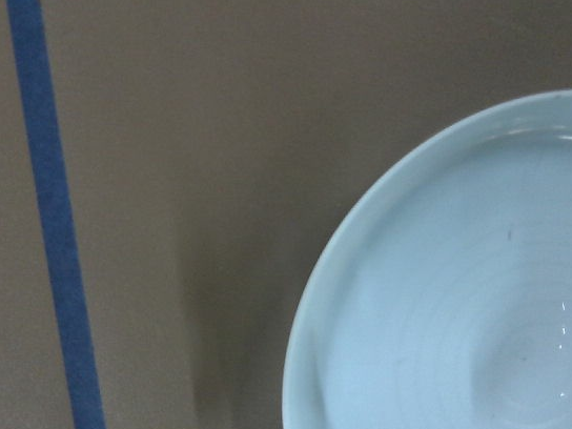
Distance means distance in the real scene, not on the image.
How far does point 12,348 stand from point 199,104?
0.102 meters

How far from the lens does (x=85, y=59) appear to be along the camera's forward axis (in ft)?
0.493

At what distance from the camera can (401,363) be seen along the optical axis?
16.1 centimetres

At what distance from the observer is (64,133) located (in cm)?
15.1

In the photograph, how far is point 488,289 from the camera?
0.164 m

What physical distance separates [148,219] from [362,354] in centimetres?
8.3

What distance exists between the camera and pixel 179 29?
154 millimetres

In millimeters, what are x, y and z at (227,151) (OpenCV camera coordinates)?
(-19, -20, 157)

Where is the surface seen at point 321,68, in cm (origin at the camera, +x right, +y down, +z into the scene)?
(1.1, -4.7, 15.9)

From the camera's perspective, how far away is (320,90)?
160 millimetres

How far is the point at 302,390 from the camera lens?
0.506 feet

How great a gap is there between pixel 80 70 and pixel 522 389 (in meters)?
0.184

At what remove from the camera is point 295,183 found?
16.0cm

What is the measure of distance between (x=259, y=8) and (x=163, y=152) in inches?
2.17

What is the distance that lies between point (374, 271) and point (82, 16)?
123 mm

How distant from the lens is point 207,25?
6.08 inches

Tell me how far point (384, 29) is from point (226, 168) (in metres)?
0.069

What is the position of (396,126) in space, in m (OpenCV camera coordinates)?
(0.037, -0.029, 0.163)
